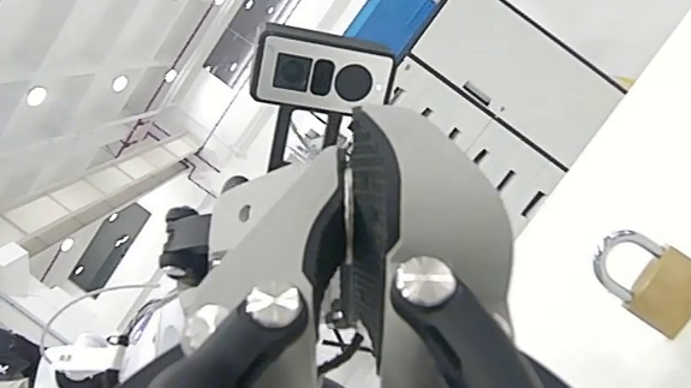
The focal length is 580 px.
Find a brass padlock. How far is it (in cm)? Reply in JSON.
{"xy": [671, 287], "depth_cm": 31.3}
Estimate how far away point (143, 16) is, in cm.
592.1
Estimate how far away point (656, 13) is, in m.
2.677
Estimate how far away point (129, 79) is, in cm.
640.8
